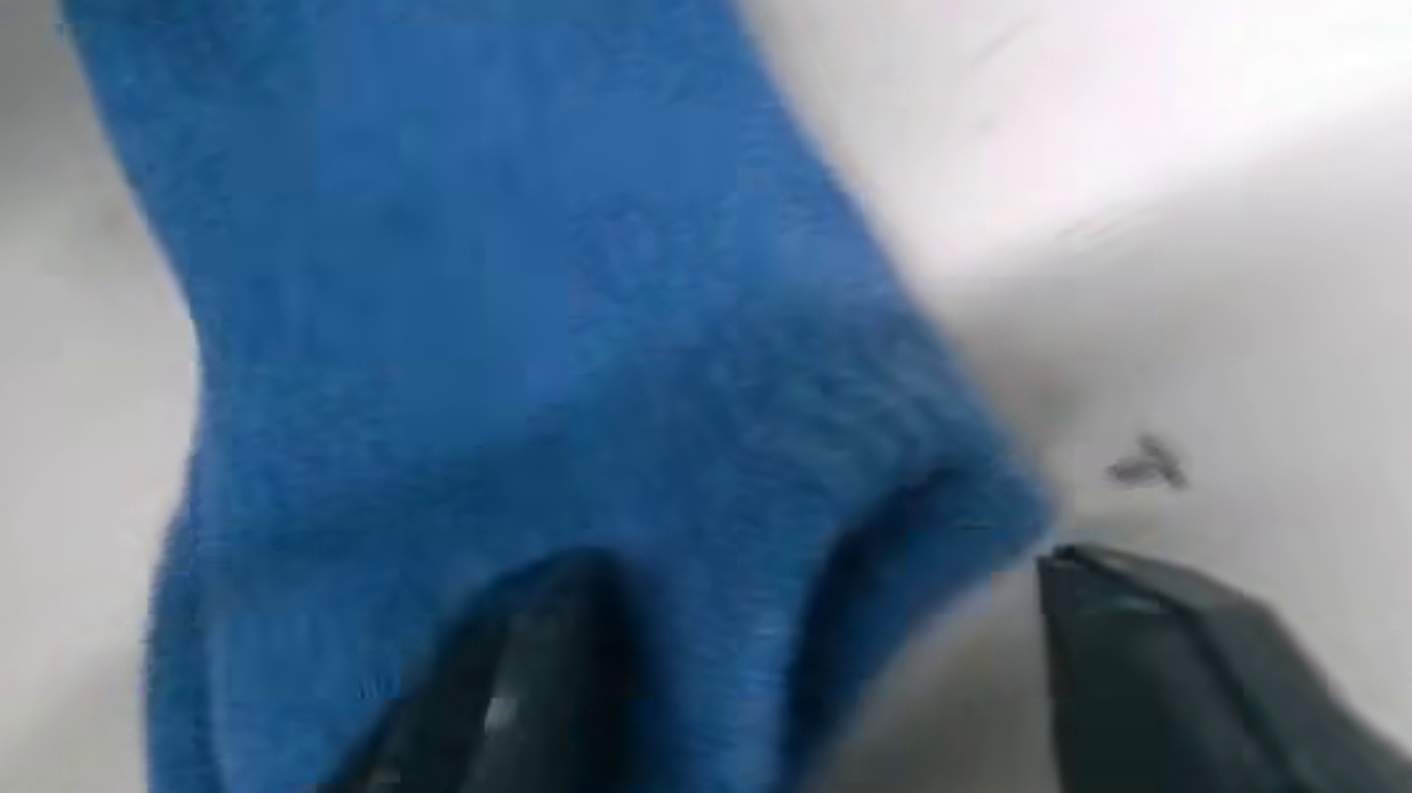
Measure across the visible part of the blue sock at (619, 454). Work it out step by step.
Actual size ~ 8.4 cm
Endpoints: (185, 502), (984, 414)
Apparent size = sqrt((984 - 185)**2 + (502 - 414)**2) = 804 px
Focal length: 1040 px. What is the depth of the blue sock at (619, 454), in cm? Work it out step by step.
Distance = focal length * actual size / apparent size = 1040 * 8.4 / 804 = 10.9 cm
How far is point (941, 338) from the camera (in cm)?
11.6
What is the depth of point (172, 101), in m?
0.12
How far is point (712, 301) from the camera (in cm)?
10.3
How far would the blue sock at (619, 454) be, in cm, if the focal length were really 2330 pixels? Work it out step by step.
Distance = focal length * actual size / apparent size = 2330 * 8.4 / 804 = 24.3 cm
